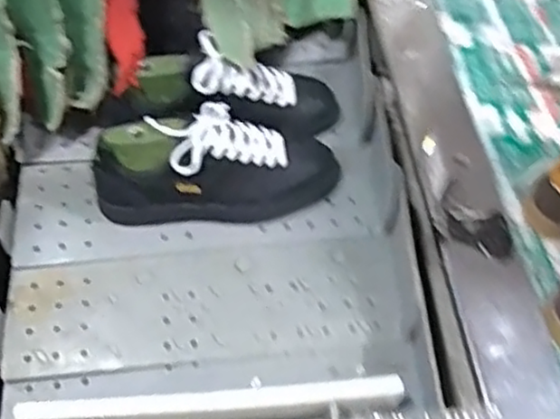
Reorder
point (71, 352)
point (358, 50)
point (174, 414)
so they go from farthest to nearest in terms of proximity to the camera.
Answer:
point (358, 50) > point (71, 352) > point (174, 414)

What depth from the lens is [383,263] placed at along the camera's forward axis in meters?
0.729

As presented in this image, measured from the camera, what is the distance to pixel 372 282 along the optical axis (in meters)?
0.721

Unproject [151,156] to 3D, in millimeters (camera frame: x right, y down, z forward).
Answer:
(-123, -51, 683)

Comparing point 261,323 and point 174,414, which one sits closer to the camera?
point 174,414

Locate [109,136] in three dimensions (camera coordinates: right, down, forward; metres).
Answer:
(-0.161, -0.069, 0.678)

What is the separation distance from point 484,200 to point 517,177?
15.8 cm

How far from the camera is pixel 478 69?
3.104 feet

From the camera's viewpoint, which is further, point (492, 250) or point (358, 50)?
point (358, 50)

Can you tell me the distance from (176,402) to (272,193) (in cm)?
23.6

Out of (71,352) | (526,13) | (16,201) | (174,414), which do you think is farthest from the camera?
(526,13)

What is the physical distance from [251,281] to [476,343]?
0.226 metres

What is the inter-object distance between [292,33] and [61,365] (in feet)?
1.508

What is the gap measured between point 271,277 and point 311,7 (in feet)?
1.052

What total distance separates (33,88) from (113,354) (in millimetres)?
300

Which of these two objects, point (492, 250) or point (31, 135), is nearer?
point (492, 250)

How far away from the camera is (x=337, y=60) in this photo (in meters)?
0.863

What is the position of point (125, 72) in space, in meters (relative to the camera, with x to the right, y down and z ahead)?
(-0.154, -0.136, 0.712)

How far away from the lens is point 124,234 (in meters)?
0.734

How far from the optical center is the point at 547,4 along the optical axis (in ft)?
3.383

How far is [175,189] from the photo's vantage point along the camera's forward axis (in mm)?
700

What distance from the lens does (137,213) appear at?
72.0cm

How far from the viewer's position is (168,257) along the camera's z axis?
72.3 cm
